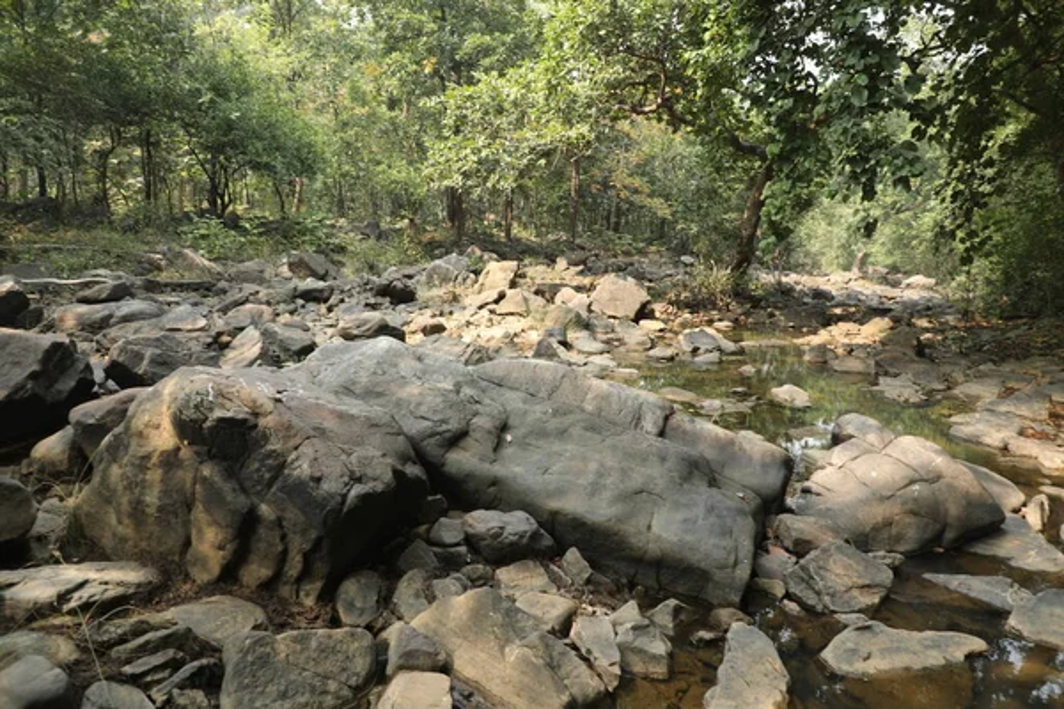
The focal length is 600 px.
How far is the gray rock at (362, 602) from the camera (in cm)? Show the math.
Edge pixels: (361, 570), (361, 627)
Physical size ~ 30.9 cm
Size in the image = 627 - 570 = 57 px
Distance from the camera = focal length * physical size / size in the image = 600 * 30.9 / 57 = 325.3 cm
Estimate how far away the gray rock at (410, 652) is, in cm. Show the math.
Edge pixels: (385, 657), (447, 657)
Physical size ~ 29.3 cm
Size in the image = 447 - 385 = 62 px
Distance from the camera = focal length * physical size / size in the image = 600 * 29.3 / 62 = 283.5 cm
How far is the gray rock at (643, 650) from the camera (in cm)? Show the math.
Edge pixels: (644, 620), (644, 678)
Physical size ~ 30.8 cm
Size in the image = 678 - 620 = 58 px
Distance from the camera = focal length * physical size / size in the image = 600 * 30.8 / 58 = 318.6 cm
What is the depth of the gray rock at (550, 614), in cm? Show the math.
Edge pixels: (515, 600), (572, 619)
Physical size ~ 34.3 cm
Size in the image = sqrt((572 - 515)**2 + (619 - 600)**2) = 60 px
Distance from the camera = focal length * physical size / size in the image = 600 * 34.3 / 60 = 343.0 cm
